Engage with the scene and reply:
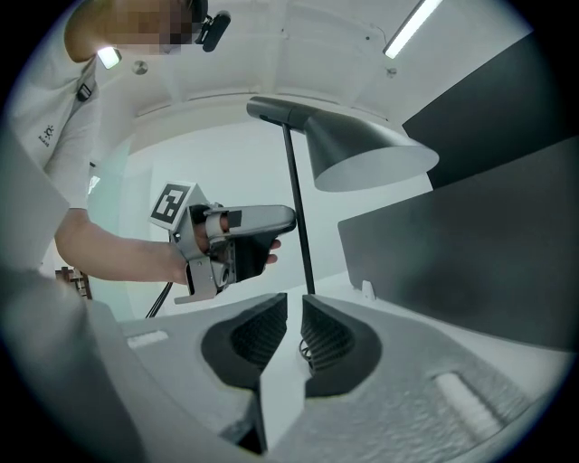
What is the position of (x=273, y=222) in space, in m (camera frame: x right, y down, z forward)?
(-0.020, -0.007, 0.156)

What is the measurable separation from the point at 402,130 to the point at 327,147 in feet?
12.13

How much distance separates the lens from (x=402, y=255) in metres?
0.24

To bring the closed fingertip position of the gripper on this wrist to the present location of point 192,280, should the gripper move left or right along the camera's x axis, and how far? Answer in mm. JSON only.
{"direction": "left", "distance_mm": 112}

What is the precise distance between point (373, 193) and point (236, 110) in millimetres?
2334

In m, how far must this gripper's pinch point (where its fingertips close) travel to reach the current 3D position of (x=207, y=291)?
0.10

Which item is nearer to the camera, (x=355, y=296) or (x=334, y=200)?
(x=355, y=296)

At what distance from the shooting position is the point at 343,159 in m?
0.11

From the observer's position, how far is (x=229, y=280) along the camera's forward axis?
183 mm

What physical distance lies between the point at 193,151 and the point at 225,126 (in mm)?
505

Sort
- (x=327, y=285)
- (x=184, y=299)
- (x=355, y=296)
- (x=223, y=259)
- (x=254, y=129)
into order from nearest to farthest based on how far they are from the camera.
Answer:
1. (x=184, y=299)
2. (x=223, y=259)
3. (x=355, y=296)
4. (x=327, y=285)
5. (x=254, y=129)

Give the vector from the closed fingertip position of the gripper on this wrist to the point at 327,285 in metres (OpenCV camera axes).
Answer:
(0.173, 0.201, 0.474)

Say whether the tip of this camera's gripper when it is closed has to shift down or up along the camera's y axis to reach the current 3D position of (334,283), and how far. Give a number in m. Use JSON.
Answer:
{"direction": "down", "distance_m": 0.194}

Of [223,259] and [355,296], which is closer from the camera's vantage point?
[223,259]

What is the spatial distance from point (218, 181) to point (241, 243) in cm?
135.2

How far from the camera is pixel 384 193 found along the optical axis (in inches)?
64.54

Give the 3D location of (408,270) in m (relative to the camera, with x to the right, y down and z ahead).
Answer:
(0.246, 0.088, 0.229)

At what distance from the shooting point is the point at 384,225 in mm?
276

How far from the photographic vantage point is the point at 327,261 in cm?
136.5

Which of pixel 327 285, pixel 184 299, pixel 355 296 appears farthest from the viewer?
pixel 327 285

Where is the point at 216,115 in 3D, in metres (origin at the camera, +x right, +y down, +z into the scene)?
(-1.118, -1.711, 1.549)

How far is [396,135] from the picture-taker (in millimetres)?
95

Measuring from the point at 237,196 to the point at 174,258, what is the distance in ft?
4.04

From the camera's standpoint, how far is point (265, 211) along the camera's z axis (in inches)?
6.11

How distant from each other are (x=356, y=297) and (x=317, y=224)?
1044mm

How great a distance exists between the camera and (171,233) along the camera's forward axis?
0.12 meters

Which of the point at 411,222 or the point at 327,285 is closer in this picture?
the point at 411,222
